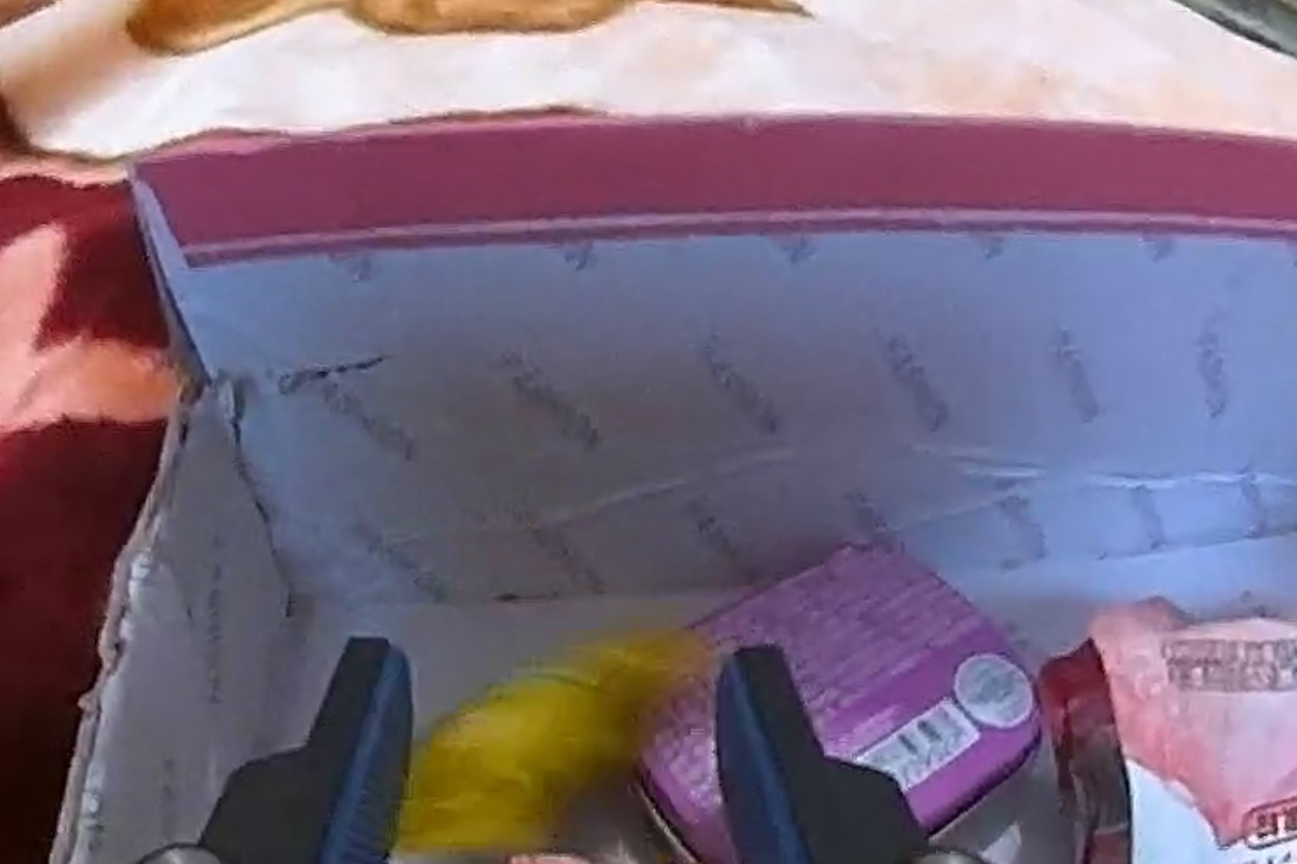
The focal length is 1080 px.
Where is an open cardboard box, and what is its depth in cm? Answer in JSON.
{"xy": [882, 409], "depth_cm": 15.4}
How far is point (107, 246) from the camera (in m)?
0.242
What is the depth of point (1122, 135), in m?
0.120
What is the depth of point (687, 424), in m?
0.156
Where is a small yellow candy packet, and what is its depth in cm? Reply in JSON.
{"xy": [531, 761], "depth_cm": 14.0}
